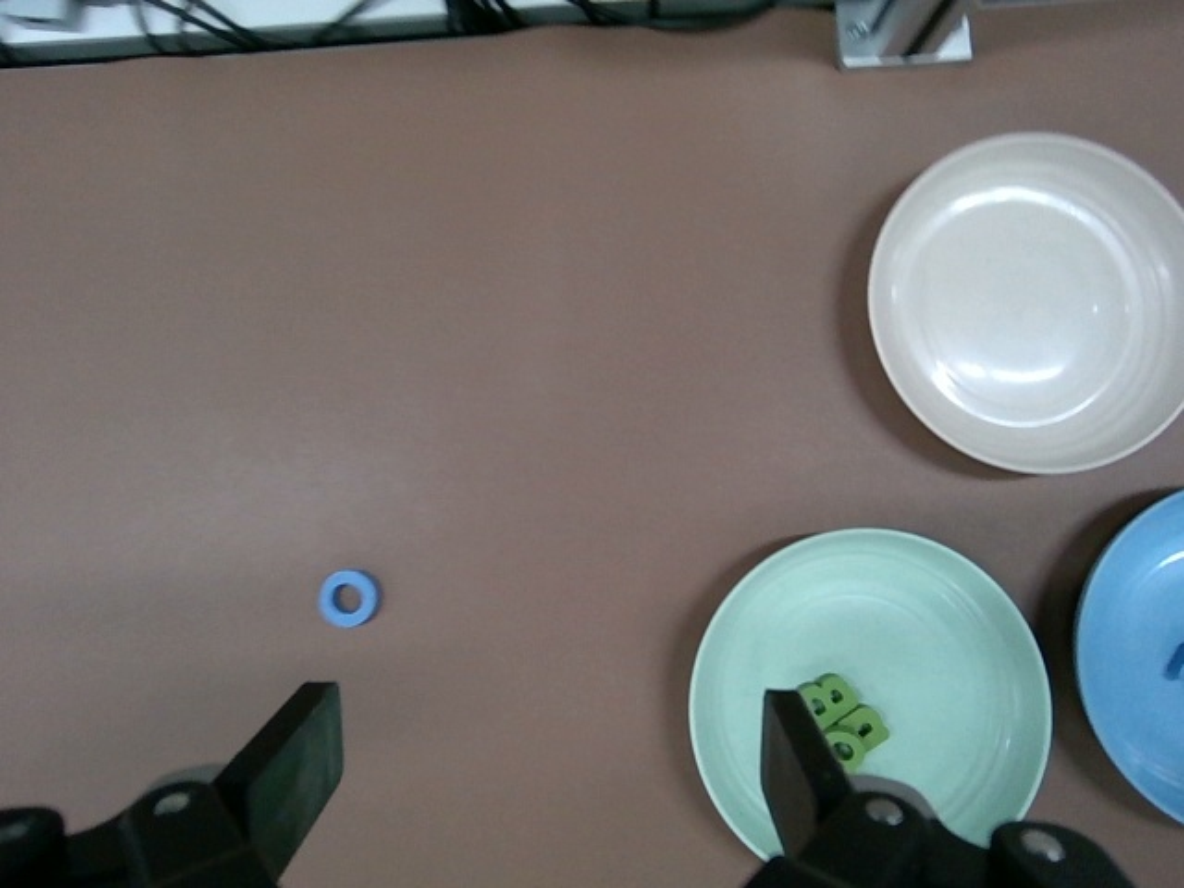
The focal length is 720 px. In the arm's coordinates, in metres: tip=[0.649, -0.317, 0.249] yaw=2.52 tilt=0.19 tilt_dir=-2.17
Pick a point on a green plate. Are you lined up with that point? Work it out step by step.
Green plate: pixel (885, 609)
Going straight down, the gripper lands at: (584, 605)
Offset right in the image ~ 0.172 m
Offset up in the image ~ -0.005 m
Image right, in the arm's axes = (cos(yaw), sin(yaw)) = (cos(2.52), sin(2.52)) = (-0.813, 0.582)
Image up, in the arm's axes = (-sin(yaw), cos(yaw)) = (-0.582, -0.813)
Move = offset right * image right + offset up * image up = 0.172 * (-0.813, 0.582) + (-0.005) * (-0.582, -0.813) = (-0.137, 0.104) m
Target = tip + move = (0.649, -0.317) + (-0.137, 0.104) = (0.512, -0.213) m
Length of the move = sqrt((-0.137)**2 + 0.104**2) = 0.172 m
Lined up (within 0.02 m)? 0.172 >= 0.02, so no
